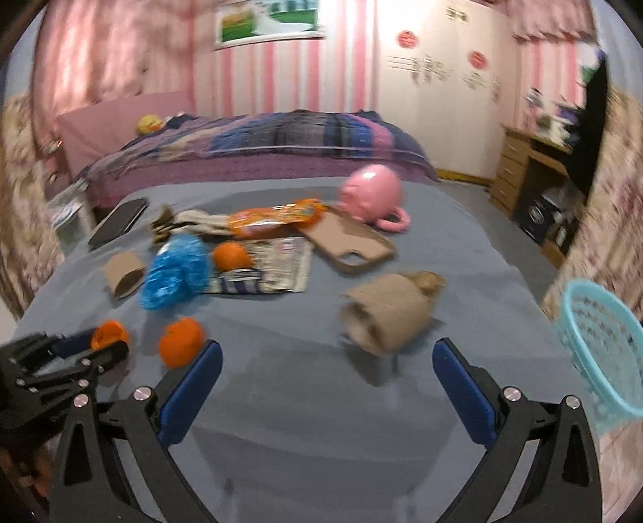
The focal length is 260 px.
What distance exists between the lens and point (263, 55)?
219.5cm

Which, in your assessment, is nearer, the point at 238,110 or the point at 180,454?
the point at 180,454

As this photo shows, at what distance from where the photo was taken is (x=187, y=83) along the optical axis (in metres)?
2.335

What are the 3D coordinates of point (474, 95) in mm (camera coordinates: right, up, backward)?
(1521, 1671, -1809)

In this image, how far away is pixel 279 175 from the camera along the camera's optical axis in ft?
3.596

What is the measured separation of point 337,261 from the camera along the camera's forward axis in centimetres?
27.1

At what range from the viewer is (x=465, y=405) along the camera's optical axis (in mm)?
69

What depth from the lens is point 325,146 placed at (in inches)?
40.26

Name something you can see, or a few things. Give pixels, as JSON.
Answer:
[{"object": "basket", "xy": [611, 358]}]

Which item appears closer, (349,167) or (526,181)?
(349,167)

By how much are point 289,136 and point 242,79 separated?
2.236 meters

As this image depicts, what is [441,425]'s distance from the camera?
0.433ft

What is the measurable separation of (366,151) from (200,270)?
0.971 m

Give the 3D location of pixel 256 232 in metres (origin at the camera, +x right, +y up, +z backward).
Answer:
(-0.076, 0.034, -0.288)

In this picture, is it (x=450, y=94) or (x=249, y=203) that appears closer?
(x=249, y=203)

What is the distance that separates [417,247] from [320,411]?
0.230 meters

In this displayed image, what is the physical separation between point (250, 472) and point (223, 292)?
0.544 feet

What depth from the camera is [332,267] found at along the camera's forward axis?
0.272 metres
